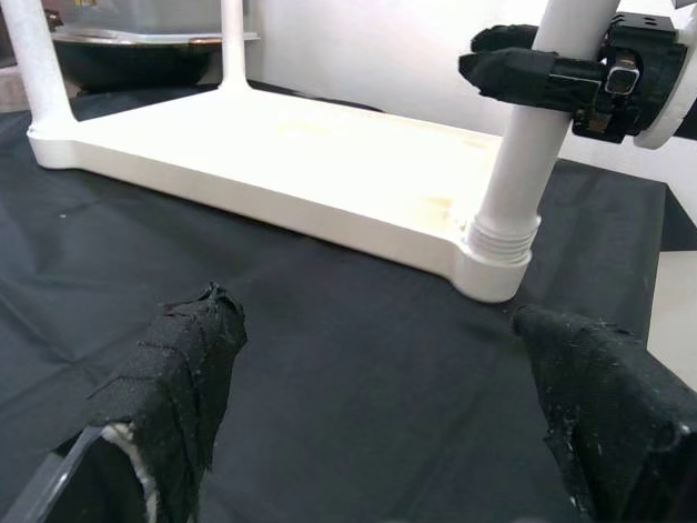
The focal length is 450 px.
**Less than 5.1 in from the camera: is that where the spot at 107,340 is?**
No

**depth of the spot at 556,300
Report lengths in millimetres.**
346

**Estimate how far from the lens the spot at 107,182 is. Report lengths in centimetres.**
46.7

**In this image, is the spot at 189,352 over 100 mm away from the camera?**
No

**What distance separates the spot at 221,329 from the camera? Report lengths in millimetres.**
88

